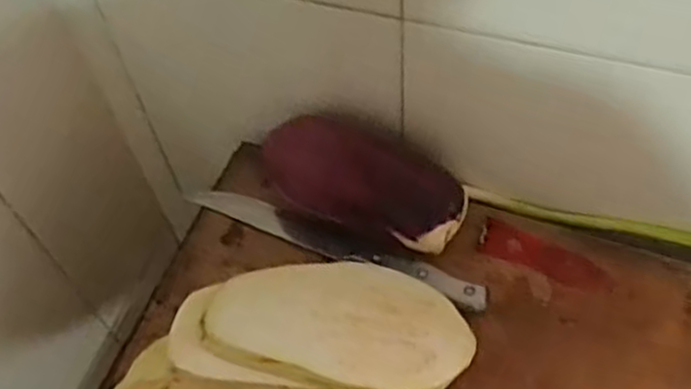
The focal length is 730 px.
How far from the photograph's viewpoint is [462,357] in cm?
48.8

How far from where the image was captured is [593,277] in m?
0.536

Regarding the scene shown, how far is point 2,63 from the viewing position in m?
0.574

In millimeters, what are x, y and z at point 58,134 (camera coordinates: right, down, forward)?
(-266, -55, 688)

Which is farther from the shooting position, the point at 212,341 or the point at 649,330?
the point at 649,330

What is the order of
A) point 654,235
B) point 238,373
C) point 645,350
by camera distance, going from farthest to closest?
1. point 654,235
2. point 645,350
3. point 238,373

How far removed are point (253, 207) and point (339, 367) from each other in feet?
0.620

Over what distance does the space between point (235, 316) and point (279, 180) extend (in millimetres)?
137

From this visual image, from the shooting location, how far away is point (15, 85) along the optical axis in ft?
1.978

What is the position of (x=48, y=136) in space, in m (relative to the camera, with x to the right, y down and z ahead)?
(-0.270, -0.053, 0.676)

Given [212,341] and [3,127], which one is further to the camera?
[3,127]

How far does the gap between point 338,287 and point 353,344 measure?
3.9 centimetres

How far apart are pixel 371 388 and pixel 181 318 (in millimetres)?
127

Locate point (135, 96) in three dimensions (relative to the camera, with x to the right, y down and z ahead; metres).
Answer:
(-0.185, -0.086, 0.649)

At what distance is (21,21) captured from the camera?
566 millimetres

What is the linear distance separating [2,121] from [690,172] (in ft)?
1.796

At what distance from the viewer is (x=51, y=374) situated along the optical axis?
2.284 feet

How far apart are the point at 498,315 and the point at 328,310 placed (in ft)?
0.430

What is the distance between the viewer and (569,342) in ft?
1.681

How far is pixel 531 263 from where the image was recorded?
0.545 meters

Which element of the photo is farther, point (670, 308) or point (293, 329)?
point (670, 308)

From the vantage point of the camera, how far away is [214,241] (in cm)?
56.5

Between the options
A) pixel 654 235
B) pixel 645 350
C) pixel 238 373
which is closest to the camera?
pixel 238 373
